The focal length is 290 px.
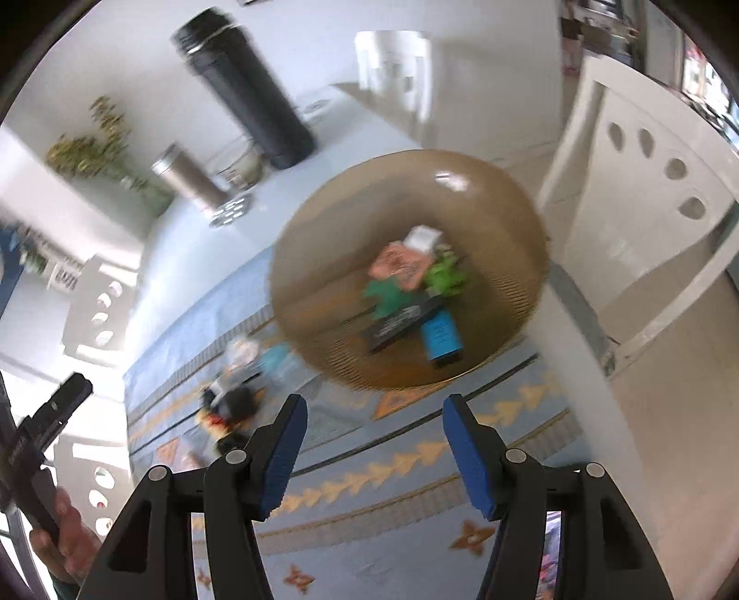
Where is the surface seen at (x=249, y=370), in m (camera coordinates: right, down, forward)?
(-0.158, 0.056, 0.338)

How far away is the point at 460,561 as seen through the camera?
187 millimetres

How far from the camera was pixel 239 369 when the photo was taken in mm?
344

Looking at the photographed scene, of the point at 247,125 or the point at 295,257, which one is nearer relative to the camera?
the point at 295,257

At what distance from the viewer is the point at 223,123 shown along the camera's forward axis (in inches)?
25.65

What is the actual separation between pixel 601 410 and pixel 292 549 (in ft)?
1.150

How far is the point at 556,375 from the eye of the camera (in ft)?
0.730

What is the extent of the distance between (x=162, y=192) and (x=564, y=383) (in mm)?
1129

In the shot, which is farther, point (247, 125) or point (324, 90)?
point (324, 90)

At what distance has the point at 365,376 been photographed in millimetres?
231

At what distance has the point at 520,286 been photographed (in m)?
0.219

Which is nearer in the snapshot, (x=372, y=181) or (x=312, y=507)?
(x=312, y=507)

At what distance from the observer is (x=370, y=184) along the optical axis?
0.315m

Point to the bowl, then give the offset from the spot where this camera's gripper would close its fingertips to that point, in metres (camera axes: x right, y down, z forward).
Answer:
[324, 221], offset (-0.059, -0.161, 0.190)

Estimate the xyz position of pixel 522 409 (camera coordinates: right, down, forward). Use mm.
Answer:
(134, 74, 224)

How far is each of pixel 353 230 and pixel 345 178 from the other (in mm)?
66

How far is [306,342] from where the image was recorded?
0.258m

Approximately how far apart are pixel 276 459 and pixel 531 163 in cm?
176.4
